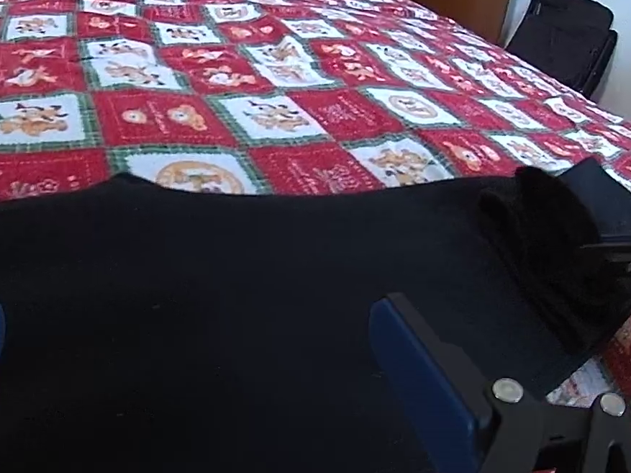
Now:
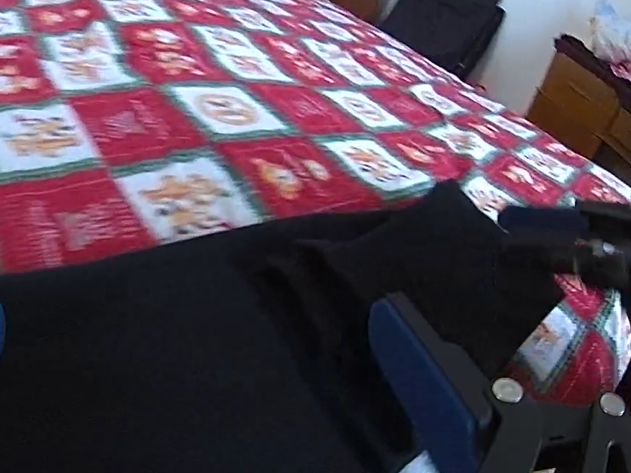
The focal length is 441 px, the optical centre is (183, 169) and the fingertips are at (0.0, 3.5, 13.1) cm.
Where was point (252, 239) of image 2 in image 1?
[464, 187]
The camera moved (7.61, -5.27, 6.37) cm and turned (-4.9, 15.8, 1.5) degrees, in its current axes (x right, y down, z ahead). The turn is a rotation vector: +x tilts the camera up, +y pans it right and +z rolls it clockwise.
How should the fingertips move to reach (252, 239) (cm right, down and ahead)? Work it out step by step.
Match in image 1: (464, 187)
Lens distortion: large, but it has little effect on this depth
Without the rotation = (464, 187) rotated by (4.9, -15.8, -1.5) degrees = (315, 144)
Shift in y = 144 - 239 = -95 px
Pixels from centre = 144 - 169 = -25 px
Depth = (focal length * move down - pixels from centre * move ahead) / shift = (441 * (-5.27) - (-25) * 6.37) / (-95) = (-2324.07 - (-159.25)) / (-95) = -2164.82 / (-95) = 22.8 cm
Right of the camera = (x - centre x) * depth / focal length = (252 - 183) * 22.8 / 441 = 3.6 cm
Down from the camera = (y - centre y) * depth / focal length = (239 - 169) * 22.8 / 441 = 3.6 cm
Offset = (right, down, depth) - fingertips = (3.6, 3.6, 22.8) - (0.0, 3.5, 13.1) = (3.6, 0.1, 9.7) cm
Between the fingers? no
